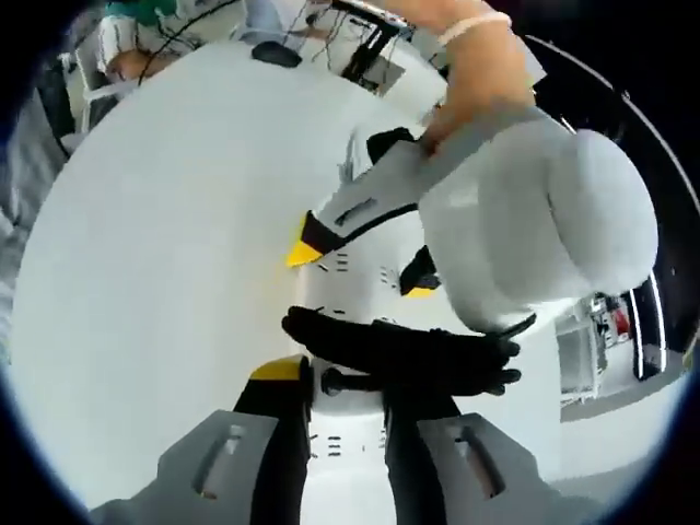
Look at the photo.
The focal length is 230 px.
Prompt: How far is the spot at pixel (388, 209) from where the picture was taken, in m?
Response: 0.109 m, roughly.

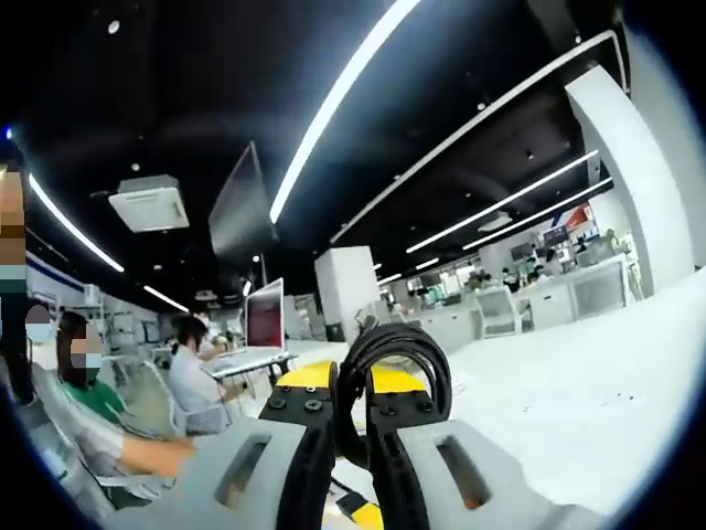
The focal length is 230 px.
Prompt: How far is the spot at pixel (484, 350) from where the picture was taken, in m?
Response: 0.752 m, roughly.

